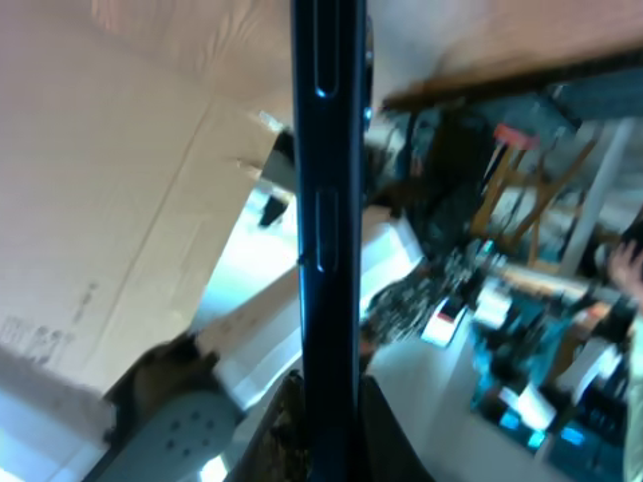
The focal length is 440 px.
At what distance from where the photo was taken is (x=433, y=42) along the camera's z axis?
36.8 cm

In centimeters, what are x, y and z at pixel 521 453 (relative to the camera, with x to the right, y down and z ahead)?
(132.1, 139.9, 278.4)

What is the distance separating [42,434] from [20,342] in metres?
0.688

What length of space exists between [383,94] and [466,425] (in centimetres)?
316.3

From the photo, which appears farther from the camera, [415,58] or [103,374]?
[103,374]

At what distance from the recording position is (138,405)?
1.022 feet

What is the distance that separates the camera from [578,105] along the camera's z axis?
34.4 cm

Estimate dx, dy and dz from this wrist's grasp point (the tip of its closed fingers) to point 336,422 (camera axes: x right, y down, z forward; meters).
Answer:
(-0.002, -0.005, -0.024)

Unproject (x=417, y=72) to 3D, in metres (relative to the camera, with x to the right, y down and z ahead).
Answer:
(0.097, -0.170, 0.434)

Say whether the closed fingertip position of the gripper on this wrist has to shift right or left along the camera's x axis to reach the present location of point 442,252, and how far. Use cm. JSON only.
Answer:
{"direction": "right", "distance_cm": 12.2}

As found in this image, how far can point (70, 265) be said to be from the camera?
2.803 feet

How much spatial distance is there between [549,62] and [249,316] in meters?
0.310

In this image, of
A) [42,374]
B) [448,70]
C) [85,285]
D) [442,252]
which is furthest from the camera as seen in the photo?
[85,285]

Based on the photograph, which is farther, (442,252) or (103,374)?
(103,374)

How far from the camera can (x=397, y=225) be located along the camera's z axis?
0.400m

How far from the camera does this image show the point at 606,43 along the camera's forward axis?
0.912ft

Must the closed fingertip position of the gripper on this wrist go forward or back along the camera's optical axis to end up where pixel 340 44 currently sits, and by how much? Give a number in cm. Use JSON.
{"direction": "back", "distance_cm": 3.8}

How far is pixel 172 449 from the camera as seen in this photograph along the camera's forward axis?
313 mm

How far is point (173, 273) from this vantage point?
3.153ft

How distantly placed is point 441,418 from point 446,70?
10.766ft

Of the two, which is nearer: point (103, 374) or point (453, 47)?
point (453, 47)

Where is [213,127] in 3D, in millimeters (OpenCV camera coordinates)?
(-220, -233, 904)

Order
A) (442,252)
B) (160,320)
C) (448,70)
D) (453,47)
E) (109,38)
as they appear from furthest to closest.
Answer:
(160,320) → (109,38) → (442,252) → (448,70) → (453,47)

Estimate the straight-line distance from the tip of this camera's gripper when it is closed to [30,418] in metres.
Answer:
0.273

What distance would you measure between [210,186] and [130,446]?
700 mm

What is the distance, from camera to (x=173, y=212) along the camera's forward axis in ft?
3.024

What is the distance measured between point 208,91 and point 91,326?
0.529 m
